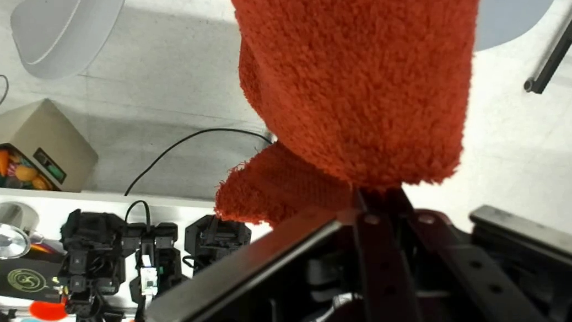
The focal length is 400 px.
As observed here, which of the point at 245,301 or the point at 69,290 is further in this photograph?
the point at 69,290

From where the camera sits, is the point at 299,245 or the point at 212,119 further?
the point at 212,119

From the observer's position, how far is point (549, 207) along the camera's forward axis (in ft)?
5.910

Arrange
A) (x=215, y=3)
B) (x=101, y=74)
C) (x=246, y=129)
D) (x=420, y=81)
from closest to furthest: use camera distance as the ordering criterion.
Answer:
(x=420, y=81) → (x=215, y=3) → (x=101, y=74) → (x=246, y=129)

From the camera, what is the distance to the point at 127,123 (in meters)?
1.461

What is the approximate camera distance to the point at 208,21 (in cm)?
128.4

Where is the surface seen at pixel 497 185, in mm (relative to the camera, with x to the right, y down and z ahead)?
(917, 106, 1700)

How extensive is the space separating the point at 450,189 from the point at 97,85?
4.629 feet

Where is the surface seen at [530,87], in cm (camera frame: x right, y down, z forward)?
(88.9, -26.7, 141.9)

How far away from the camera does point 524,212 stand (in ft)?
5.921

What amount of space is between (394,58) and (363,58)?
0.033 feet

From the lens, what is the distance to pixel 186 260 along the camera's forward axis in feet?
3.005

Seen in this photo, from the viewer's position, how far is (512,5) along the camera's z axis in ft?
2.551

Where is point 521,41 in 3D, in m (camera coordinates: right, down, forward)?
(0.818, -0.415, 1.360)

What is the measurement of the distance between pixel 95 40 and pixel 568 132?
178.5 centimetres

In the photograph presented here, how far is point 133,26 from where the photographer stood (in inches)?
50.33

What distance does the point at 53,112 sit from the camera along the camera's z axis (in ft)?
4.566

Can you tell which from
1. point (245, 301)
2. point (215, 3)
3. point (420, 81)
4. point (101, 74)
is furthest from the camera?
point (101, 74)

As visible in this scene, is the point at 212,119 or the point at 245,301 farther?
the point at 212,119

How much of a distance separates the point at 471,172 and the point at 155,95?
1.275 meters

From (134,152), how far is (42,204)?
67.2cm

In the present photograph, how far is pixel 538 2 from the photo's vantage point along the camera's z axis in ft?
2.565

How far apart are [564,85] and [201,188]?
1454 mm
